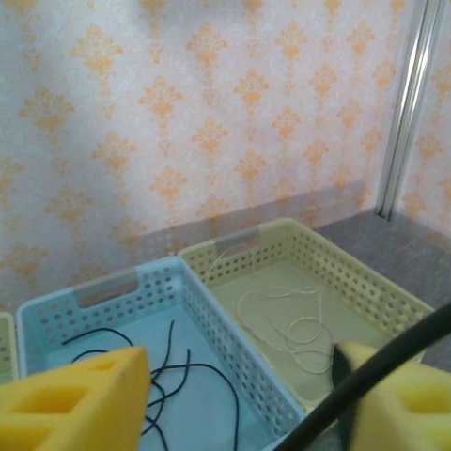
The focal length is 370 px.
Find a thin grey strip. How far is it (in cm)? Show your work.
Pixel: (427, 14)
Edges: (396, 105), (419, 110)
Size in pixels = sqrt((419 - 396)^2 + (110 - 105)^2) = 24 px
Real size ≈ 4.5 cm
Distance = focal length * real size / size in pixels = 370 * 4.5 / 24 = 69.4 cm
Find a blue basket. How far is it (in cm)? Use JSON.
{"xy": [137, 301], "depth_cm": 50.9}
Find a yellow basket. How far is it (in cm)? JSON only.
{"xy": [366, 309], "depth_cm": 50.9}
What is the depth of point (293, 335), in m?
0.497
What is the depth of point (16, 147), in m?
0.433
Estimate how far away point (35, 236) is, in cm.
48.8
